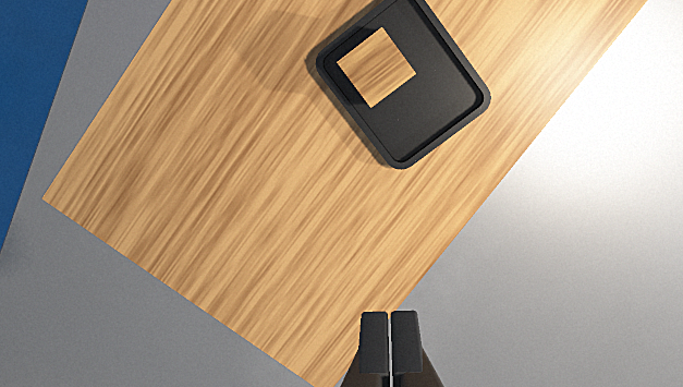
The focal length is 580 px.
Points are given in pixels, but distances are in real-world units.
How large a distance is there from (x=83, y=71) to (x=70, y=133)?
49mm

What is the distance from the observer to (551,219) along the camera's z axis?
1.457ft

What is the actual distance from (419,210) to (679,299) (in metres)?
0.219

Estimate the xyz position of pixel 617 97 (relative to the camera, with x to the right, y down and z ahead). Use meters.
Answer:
(0.205, -0.071, 0.420)

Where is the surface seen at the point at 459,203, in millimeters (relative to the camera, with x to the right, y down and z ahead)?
(91, 8, 447)

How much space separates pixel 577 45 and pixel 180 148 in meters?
0.308

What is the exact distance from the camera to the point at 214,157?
454mm

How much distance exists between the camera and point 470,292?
462 mm

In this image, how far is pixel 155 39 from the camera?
1.438 feet

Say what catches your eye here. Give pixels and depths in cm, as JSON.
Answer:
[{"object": "tray", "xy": [423, 97], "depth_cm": 42.8}, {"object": "cube", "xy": [376, 68], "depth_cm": 38.9}]

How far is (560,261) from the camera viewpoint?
45.1cm

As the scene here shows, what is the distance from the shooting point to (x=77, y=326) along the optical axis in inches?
19.46

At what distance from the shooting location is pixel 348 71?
0.391 meters

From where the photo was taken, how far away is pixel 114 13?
43.7 cm

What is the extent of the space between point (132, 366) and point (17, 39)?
0.818 m
